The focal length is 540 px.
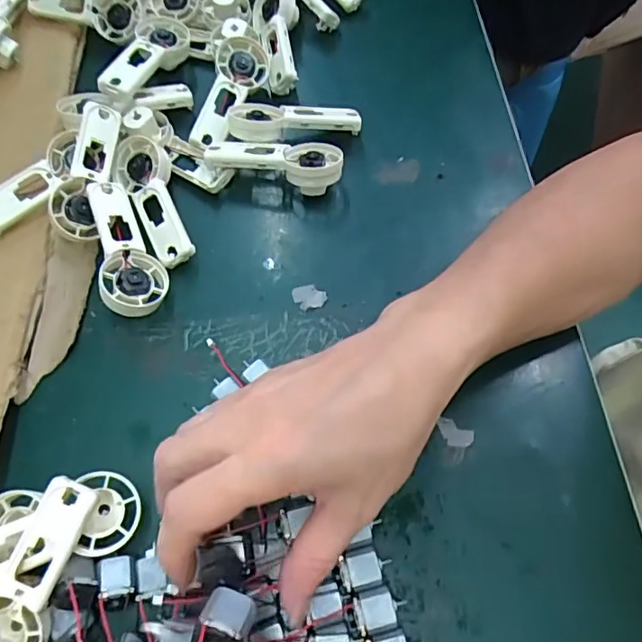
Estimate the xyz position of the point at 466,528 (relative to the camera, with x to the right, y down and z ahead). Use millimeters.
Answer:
(79, 112, 295)

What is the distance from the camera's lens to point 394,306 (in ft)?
0.86

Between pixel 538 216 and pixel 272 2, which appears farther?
pixel 272 2

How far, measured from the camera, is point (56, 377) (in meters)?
0.33

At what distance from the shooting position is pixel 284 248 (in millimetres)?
375

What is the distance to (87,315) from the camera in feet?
1.14

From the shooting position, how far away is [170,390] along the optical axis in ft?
1.09

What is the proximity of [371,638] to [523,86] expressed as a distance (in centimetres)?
75.5

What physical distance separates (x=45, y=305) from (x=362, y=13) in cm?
34.2

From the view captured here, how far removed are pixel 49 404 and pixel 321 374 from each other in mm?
185

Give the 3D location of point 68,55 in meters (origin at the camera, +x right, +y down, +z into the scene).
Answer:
(-0.197, -0.207, 0.425)

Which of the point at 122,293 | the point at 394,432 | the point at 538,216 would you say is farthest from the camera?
the point at 122,293

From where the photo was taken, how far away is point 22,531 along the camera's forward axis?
10.50 inches

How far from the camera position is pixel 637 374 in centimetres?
41.3

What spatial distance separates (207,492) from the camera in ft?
0.71

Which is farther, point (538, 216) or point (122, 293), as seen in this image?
point (122, 293)

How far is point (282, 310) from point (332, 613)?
0.573ft

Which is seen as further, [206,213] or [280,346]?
[206,213]

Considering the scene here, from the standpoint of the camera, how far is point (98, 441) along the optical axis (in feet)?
1.03

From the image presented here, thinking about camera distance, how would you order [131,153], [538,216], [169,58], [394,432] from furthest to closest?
[169,58] → [131,153] → [538,216] → [394,432]

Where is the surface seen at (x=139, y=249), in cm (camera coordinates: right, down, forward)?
(-11.3, -4.4, 34.0)

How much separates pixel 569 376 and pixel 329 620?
0.19 metres

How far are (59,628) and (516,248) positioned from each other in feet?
0.96
